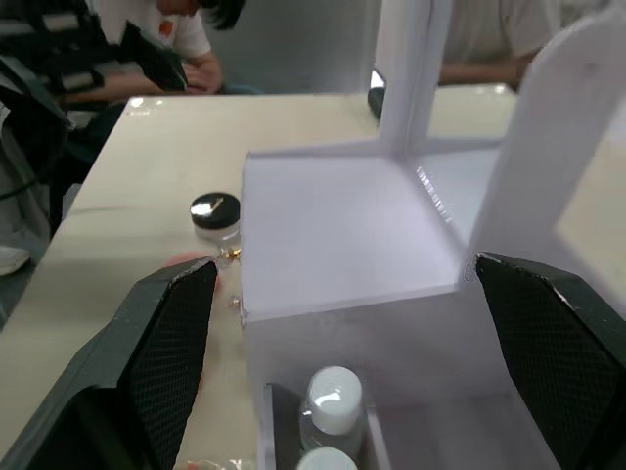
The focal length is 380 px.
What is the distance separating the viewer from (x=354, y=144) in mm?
302

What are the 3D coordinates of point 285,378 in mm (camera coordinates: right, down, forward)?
(-17, 79, 208)

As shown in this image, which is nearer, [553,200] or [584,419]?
[584,419]

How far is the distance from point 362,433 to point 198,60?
1145mm

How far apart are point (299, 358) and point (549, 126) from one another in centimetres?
15.0

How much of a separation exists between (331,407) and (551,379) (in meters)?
0.102

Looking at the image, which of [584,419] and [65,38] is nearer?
[584,419]

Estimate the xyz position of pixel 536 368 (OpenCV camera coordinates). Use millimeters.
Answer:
(44, 27, 77)

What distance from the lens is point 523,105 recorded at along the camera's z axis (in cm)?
12.3

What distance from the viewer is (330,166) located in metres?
0.289

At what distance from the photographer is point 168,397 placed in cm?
6.9

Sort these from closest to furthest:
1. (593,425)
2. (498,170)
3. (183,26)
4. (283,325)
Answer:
(593,425) < (498,170) < (283,325) < (183,26)

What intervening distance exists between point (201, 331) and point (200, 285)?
10 mm

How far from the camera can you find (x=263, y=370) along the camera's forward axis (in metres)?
0.202

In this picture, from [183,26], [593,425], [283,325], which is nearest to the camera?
[593,425]

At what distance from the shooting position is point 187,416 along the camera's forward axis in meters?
0.077

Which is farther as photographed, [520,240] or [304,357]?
[304,357]

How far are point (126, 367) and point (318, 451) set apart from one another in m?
0.107

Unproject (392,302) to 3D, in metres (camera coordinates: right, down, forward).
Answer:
(0.036, 0.033, 0.181)

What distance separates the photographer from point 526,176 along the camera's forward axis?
0.140 metres

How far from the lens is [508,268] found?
8.8cm

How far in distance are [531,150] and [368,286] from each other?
9.7 cm

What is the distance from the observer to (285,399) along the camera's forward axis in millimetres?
219
